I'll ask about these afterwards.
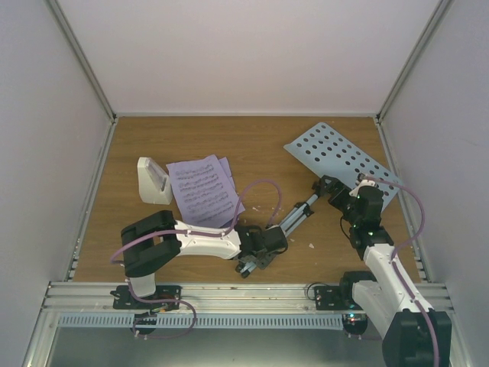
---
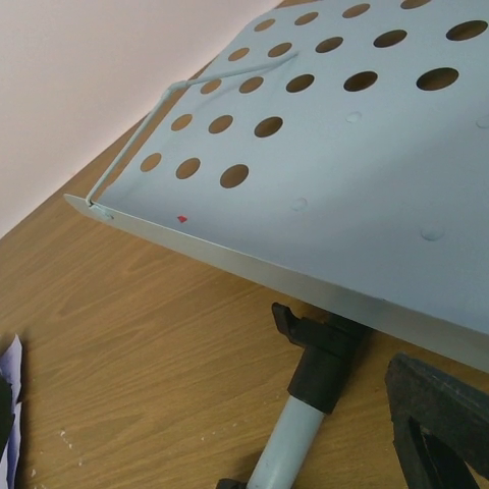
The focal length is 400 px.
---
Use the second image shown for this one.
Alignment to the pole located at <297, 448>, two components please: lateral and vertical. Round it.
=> Move 5 cm right and 11 cm down to align with the pole located at <297, 448>.
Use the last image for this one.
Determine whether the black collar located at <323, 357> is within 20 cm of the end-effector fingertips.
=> yes
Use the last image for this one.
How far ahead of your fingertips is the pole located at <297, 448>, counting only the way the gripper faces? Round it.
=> Approximately 6 cm.
